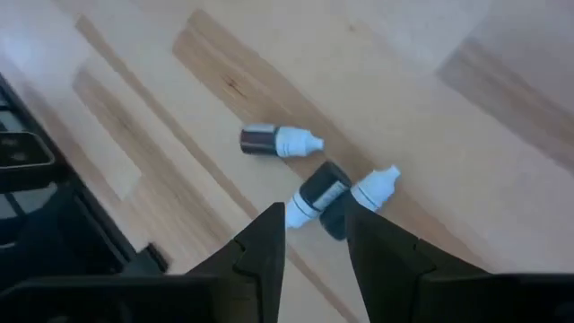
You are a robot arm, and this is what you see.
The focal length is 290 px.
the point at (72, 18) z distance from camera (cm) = 24.9
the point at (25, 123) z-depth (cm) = 27.8
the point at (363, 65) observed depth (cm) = 16.0
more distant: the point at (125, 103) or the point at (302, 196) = point at (125, 103)
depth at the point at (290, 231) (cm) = 18.1
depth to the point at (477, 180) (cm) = 14.2
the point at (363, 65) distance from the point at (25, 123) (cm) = 31.8
